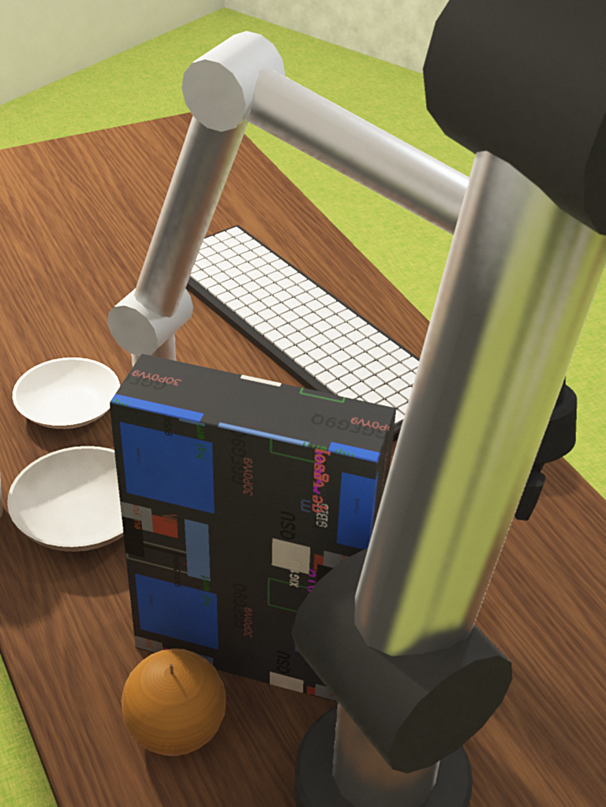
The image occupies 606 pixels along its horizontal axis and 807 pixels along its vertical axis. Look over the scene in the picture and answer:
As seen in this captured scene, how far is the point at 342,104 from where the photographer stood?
365.8 cm

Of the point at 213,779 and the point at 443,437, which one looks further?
the point at 213,779

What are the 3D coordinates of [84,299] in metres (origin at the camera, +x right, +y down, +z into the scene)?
(-0.267, -0.128, 1.372)

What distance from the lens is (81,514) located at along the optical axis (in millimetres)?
1093

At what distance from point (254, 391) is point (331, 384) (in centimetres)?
43.2

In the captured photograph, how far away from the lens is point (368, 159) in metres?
0.839

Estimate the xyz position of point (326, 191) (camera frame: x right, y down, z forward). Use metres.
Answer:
(0.067, -0.610, 3.227)

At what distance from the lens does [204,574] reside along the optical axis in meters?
0.886

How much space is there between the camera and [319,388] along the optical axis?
1234 millimetres

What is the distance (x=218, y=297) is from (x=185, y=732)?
2.056 ft

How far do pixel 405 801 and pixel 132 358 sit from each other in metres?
0.493

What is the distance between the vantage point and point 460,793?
844 mm

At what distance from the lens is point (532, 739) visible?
3.023 feet

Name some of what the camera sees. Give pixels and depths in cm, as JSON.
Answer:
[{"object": "box", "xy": [240, 508], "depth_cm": 82.5}, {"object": "keyboard", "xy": [301, 323], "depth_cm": 131.9}]

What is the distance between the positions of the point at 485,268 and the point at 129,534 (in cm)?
42.9

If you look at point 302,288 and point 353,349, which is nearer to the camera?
point 353,349

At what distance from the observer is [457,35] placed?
526mm

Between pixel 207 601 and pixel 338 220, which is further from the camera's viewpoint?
pixel 338 220
